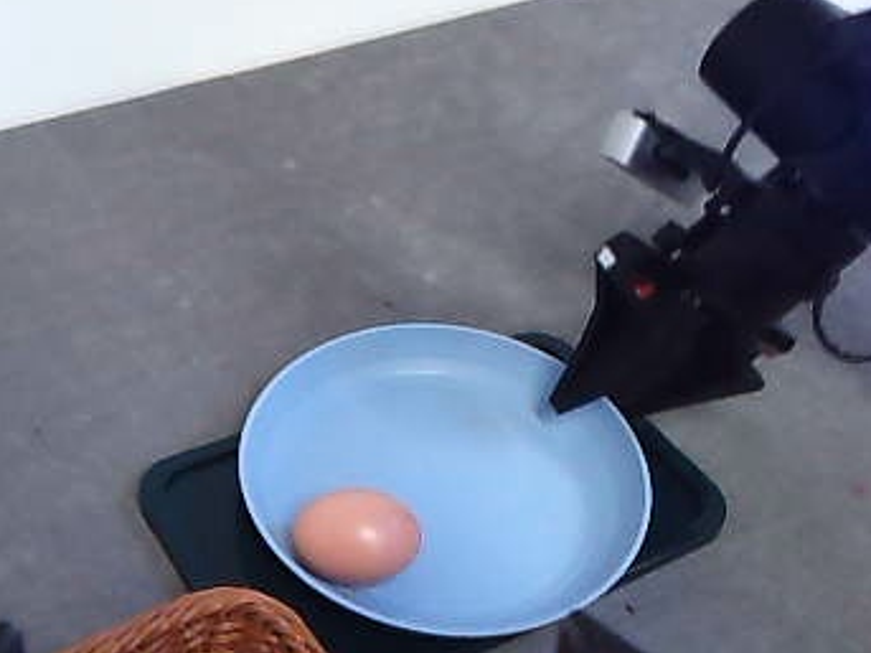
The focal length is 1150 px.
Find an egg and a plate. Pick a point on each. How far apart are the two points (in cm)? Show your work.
Egg: at (356, 537), depth ≈ 52.7 cm
Plate: at (531, 496), depth ≈ 60.1 cm
Gap across the image ≈ 9.5 cm
Depth gap = 60.1 - 52.7 = 7.4 cm
Straight-line distance = sqrt(gap across the image^2 + depth gap^2) = sqrt(9.5^2 + 7.4^2) = 12.0 cm
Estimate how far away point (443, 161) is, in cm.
84.5
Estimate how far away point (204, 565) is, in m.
0.554
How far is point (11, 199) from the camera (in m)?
0.778
